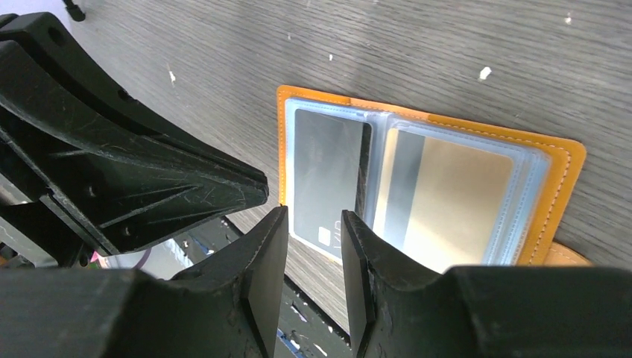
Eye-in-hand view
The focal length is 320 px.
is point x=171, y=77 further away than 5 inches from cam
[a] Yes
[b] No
[a]
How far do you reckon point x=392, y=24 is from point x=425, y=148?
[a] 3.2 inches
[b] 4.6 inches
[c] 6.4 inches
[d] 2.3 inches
[d]
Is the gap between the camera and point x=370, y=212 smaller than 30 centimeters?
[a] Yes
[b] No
[a]
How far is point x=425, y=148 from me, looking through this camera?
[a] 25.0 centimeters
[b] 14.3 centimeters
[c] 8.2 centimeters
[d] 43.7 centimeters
[b]
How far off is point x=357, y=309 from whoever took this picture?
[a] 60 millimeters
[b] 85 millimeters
[b]
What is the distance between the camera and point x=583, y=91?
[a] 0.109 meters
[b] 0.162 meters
[a]
